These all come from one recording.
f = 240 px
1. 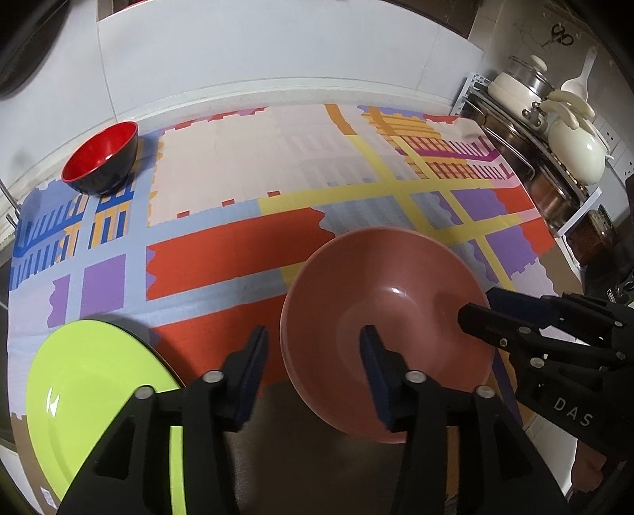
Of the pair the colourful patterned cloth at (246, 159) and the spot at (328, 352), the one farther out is the colourful patterned cloth at (246, 159).
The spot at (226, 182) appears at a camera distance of 24.0 cm.
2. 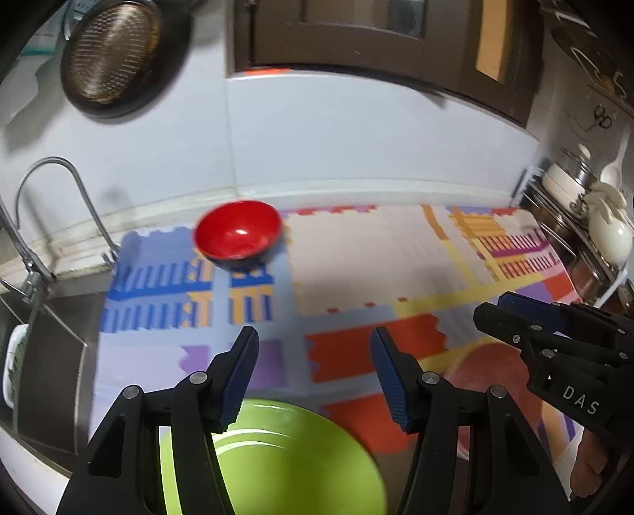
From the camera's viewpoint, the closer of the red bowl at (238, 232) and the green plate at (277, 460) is the green plate.
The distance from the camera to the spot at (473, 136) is 35.7 cm.
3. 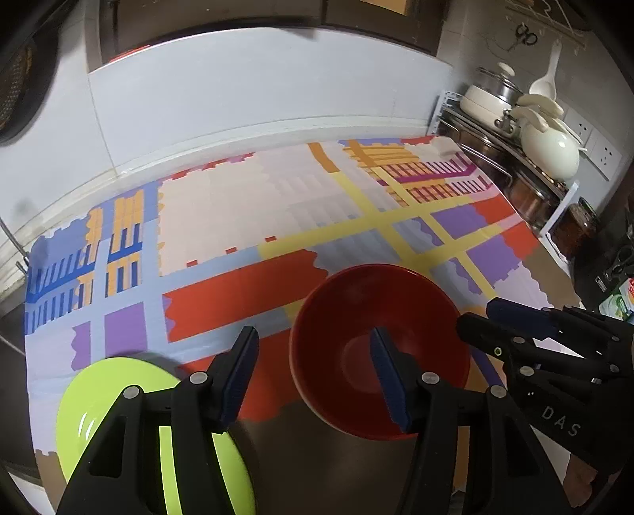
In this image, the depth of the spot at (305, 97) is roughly 34.9 cm.
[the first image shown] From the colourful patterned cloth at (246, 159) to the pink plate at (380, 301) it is 22.4 cm.
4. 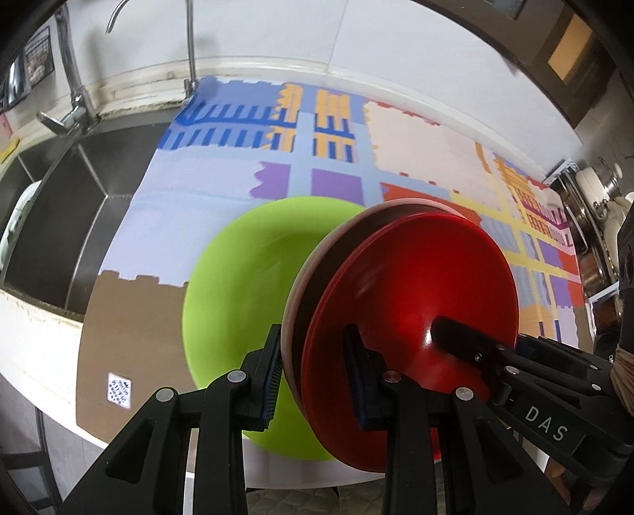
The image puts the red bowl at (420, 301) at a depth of 13.6 cm.
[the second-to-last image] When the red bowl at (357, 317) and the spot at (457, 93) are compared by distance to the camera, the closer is the red bowl at (357, 317).
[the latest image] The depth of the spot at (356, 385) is 7.8 cm.
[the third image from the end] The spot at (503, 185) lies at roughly 46.7 cm from the camera.
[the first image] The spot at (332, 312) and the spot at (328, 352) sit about 2.6 cm from each other.
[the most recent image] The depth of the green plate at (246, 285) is 17.8 cm.
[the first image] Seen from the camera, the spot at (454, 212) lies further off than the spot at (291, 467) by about 14.6 cm.
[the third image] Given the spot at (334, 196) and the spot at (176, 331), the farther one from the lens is the spot at (334, 196).
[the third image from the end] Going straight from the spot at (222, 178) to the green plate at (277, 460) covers 38.2 cm.
